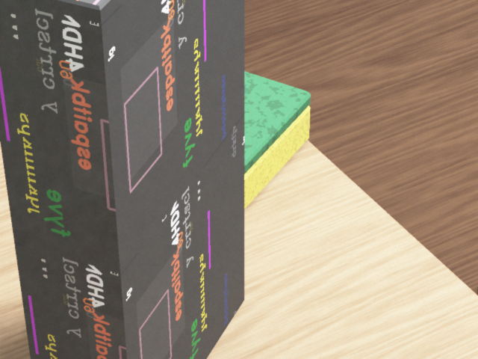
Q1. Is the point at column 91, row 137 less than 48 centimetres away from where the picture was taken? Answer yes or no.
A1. Yes.

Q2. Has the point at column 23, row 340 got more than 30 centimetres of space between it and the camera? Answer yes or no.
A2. Yes.

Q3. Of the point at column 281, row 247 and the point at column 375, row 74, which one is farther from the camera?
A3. The point at column 375, row 74.

